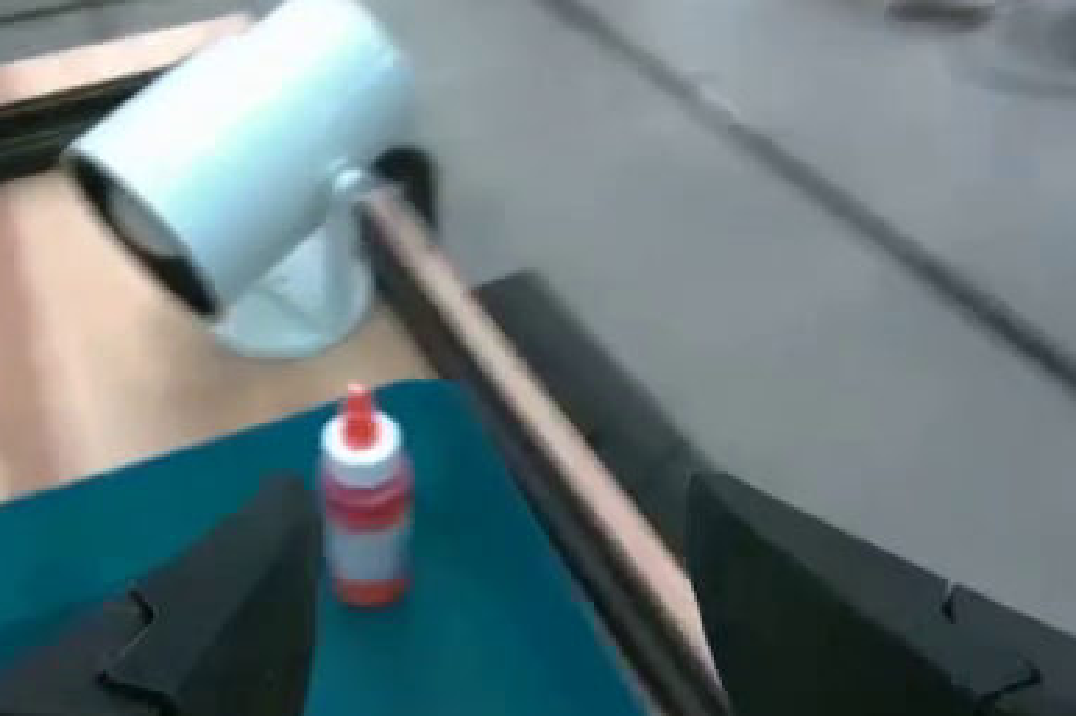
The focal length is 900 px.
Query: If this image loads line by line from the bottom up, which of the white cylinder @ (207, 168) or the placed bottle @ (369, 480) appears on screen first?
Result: the placed bottle
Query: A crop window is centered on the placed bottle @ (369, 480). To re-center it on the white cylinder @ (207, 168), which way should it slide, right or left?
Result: left
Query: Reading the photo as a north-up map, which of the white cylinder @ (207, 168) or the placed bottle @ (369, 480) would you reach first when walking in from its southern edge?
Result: the placed bottle
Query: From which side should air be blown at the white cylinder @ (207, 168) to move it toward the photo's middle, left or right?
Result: left
